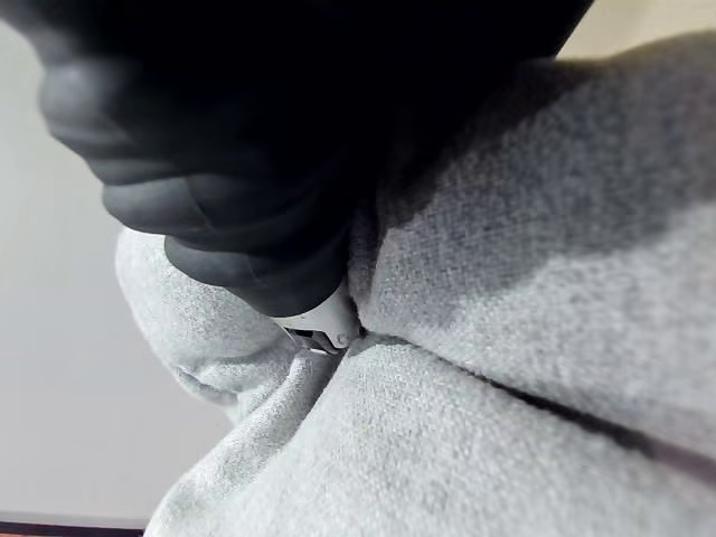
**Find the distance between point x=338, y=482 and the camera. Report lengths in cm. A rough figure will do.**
7 cm or so.

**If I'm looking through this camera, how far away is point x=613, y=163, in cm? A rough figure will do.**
That's 5 cm.

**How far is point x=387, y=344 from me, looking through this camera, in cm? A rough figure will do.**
I'd say 8 cm.

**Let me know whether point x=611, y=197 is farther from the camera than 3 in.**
no

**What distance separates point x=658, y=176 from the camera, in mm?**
44 mm, roughly.

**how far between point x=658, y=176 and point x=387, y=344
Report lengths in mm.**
Approximately 55 mm.

